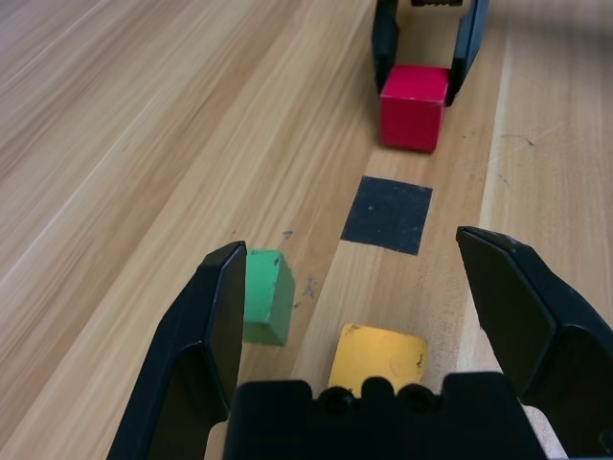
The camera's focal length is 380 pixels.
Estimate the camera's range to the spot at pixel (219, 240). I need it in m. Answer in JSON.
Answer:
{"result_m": 0.260}
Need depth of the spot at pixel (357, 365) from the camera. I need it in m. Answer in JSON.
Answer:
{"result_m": 0.166}
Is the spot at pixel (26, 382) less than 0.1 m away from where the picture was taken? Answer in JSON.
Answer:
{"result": false}
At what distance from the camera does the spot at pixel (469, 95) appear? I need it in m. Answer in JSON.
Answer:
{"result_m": 0.297}
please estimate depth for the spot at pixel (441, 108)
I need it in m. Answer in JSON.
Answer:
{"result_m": 0.240}
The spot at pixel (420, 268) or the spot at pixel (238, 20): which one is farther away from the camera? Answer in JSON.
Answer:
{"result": "spot at pixel (238, 20)"}
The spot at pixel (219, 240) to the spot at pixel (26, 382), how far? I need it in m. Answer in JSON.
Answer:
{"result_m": 0.141}
